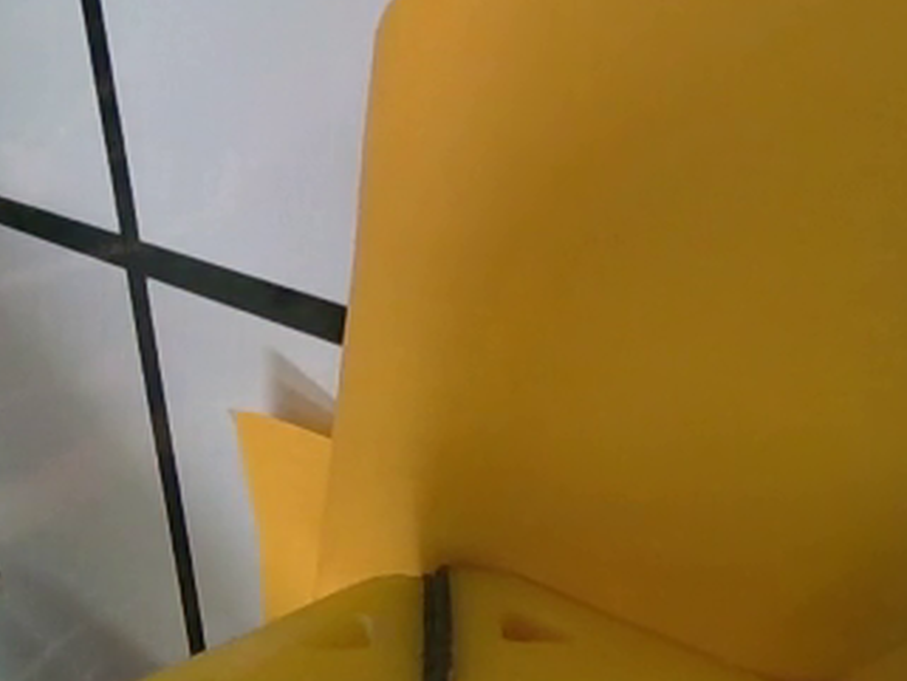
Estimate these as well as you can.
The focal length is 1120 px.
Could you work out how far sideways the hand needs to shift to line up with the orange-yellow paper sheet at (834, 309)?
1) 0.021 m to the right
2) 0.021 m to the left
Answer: 1) 0.021 m to the right
